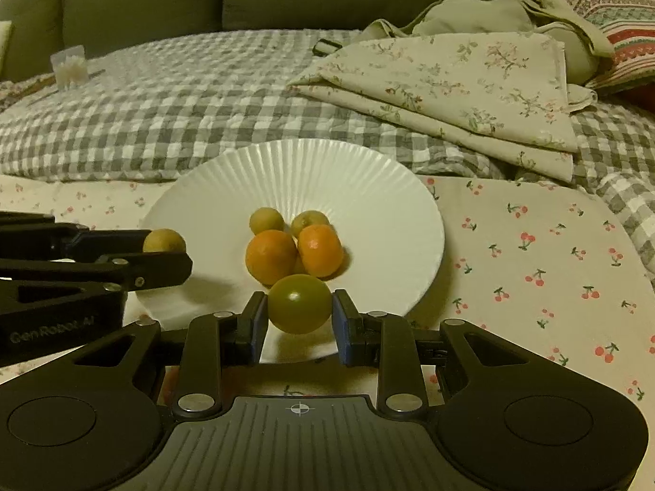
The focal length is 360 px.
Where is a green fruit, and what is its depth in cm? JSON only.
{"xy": [299, 300], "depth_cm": 13.7}
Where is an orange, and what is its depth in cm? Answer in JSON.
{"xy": [272, 253], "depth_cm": 22.3}
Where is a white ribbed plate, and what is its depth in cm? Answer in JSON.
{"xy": [383, 212], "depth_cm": 25.4}
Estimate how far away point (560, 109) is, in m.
0.283
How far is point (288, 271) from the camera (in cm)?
22.7
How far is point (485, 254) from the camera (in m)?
0.234
